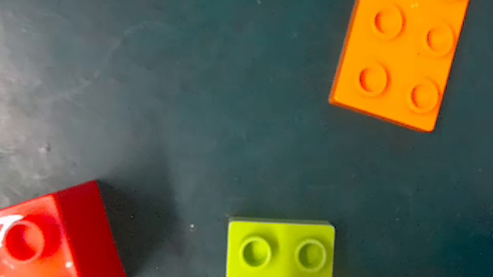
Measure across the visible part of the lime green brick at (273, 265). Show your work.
True size: about 3.2 cm
Edges: (227, 264), (332, 267)
Size in pixels = sqrt((332 - 227)^2 + (267 - 264)^2) = 105 px
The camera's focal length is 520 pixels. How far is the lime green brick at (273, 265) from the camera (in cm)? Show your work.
Depth = focal length * true size / size in pixels = 520 * 3.2 / 105 = 15.8 cm
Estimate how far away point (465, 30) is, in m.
0.170
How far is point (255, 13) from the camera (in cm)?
16.2
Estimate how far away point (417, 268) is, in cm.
17.1
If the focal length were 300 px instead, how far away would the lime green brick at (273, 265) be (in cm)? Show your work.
Depth = focal length * true size / size in pixels = 300 * 3.2 / 105 = 9.1 cm
